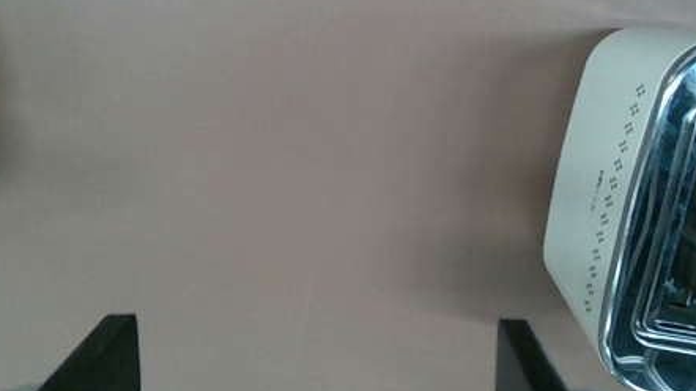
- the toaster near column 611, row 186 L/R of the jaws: right
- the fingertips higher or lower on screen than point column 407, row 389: higher
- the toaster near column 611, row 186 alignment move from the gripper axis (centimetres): right by 18.7, down by 2.4
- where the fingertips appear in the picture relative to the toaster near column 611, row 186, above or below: below
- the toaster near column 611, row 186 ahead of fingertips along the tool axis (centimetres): 25.8
